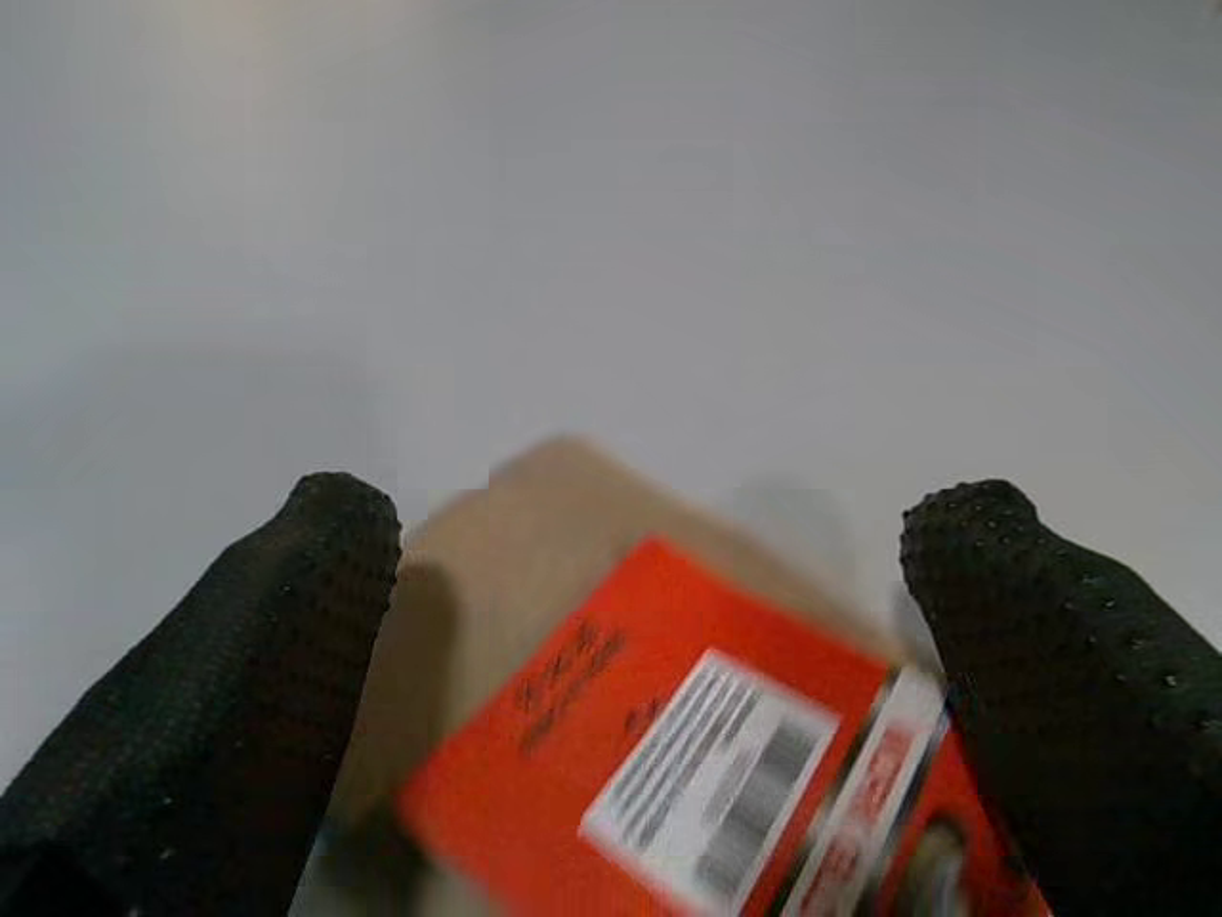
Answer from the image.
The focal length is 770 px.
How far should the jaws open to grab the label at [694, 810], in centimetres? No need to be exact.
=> 2
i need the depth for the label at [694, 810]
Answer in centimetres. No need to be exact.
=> 9
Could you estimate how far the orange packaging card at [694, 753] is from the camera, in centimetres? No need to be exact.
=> 10
